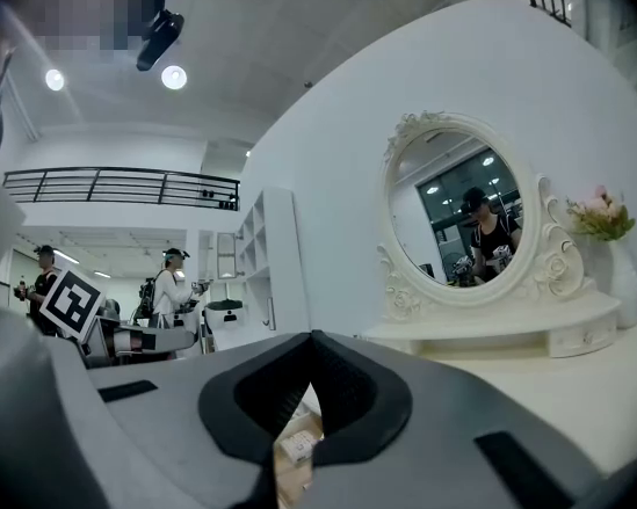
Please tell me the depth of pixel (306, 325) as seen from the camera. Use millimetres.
Looks like 1152 mm.
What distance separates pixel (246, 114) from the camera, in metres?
Roughly 3.62 m from the viewpoint.
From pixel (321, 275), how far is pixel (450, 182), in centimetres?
The distance is about 80 cm.
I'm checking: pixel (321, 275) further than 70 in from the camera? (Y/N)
N
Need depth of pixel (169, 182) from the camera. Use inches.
Maybe 105 in.
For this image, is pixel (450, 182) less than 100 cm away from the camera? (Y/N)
Y
